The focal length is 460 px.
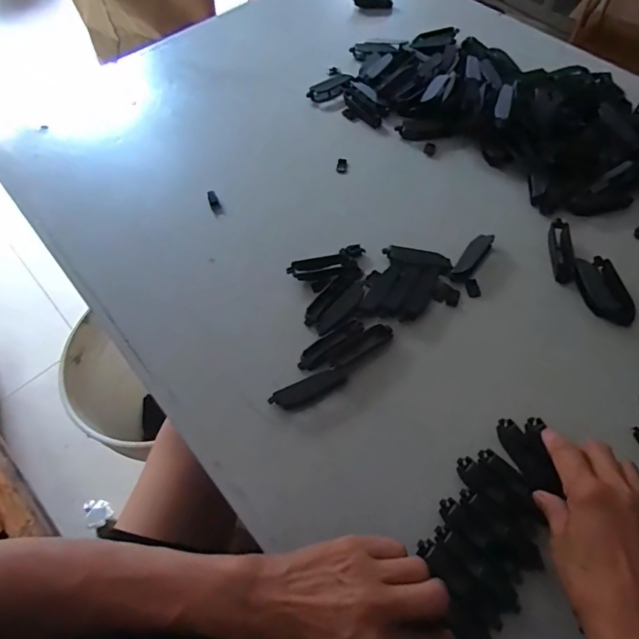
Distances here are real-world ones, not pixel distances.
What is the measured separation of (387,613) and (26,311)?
153.9cm

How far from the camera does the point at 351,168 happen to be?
59.5 centimetres

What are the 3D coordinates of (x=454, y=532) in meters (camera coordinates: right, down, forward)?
(0.107, 0.169, 0.369)

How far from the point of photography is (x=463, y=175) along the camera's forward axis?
571 millimetres

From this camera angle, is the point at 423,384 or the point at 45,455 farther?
the point at 45,455

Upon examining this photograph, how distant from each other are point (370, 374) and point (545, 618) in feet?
0.75

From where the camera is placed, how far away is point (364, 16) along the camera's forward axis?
76.8 cm

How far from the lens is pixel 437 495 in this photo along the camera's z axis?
1.268 feet

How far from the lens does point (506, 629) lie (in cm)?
34.6

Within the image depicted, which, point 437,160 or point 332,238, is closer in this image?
point 332,238

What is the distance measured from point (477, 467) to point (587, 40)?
6.029 ft

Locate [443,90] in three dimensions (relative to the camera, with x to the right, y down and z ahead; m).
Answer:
(0.169, -0.313, 0.616)

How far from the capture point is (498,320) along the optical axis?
479 millimetres

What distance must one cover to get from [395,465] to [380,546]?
0.332ft

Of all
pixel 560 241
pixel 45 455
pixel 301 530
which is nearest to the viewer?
pixel 301 530

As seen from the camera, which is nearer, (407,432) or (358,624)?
(358,624)

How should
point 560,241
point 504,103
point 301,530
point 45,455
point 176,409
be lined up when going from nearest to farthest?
1. point 301,530
2. point 176,409
3. point 560,241
4. point 504,103
5. point 45,455

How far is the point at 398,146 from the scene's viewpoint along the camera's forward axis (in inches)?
24.01

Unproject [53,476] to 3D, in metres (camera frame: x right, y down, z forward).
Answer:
(-0.559, 0.328, 0.969)

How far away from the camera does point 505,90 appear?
0.58 metres

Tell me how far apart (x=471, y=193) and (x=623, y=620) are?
1.425ft

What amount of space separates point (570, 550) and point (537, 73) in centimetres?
60.9

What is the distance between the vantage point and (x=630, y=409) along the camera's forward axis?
0.42m
